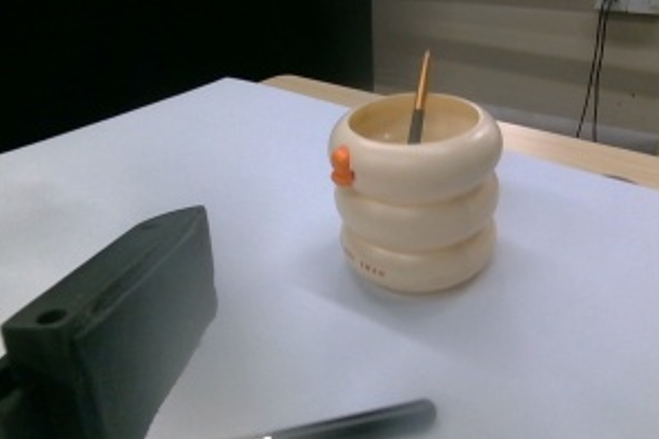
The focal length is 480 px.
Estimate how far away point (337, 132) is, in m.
0.28
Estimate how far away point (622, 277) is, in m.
0.30
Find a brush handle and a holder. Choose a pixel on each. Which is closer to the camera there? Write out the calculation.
Brush handle: pixel (301, 433), depth ≈ 21.3 cm
Holder: pixel (415, 192), depth ≈ 25.5 cm
Comparison: 21.3 < 25.5
Closer: brush handle
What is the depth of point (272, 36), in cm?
149.0
